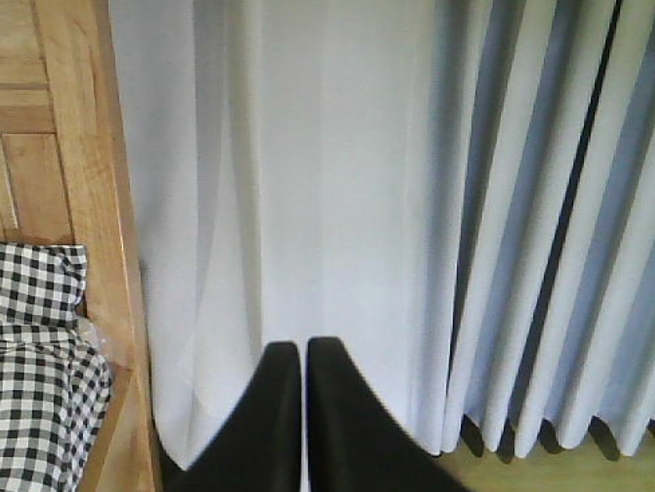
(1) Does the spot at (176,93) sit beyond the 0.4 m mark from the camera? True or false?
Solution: True
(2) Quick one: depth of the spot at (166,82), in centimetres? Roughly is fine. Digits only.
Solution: 87
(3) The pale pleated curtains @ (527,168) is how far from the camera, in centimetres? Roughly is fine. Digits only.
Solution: 106
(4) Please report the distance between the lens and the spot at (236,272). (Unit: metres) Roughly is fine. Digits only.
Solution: 0.94
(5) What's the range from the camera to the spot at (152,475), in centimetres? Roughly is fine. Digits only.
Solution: 103
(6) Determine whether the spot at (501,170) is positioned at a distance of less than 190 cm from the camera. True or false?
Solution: True
